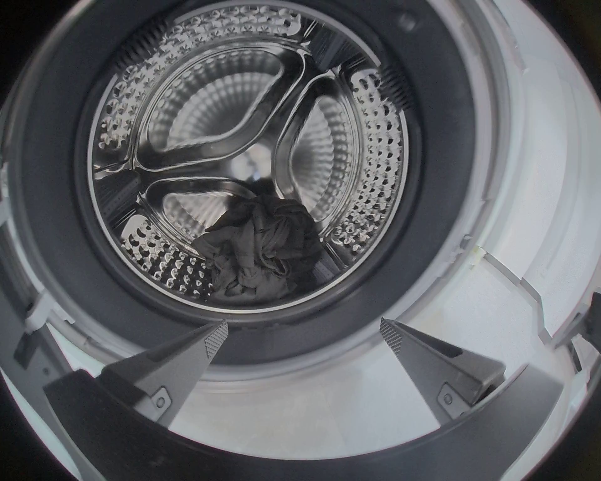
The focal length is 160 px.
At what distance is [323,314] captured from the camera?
184 millimetres

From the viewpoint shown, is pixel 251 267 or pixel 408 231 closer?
pixel 408 231

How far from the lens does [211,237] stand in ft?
0.742

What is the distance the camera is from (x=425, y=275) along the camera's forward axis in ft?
0.400

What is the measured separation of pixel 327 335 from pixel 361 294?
0.059 m

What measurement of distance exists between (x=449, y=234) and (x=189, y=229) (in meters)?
0.425

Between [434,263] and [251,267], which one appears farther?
[251,267]

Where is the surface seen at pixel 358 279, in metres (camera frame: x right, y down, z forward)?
(0.072, 0.048, 0.187)

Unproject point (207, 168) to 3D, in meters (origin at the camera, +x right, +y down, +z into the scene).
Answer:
(-0.174, -0.135, 0.266)

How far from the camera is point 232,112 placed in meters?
0.230

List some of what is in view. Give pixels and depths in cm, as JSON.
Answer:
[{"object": "drum", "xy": [251, 113], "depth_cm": 23.5}]

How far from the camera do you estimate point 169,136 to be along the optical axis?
0.217 meters

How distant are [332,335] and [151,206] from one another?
397 millimetres

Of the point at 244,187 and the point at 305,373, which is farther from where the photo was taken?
the point at 244,187

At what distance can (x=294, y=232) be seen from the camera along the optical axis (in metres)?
0.250

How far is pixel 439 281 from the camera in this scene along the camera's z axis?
154 mm

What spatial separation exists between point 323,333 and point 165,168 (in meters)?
0.384

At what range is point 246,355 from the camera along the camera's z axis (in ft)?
0.471
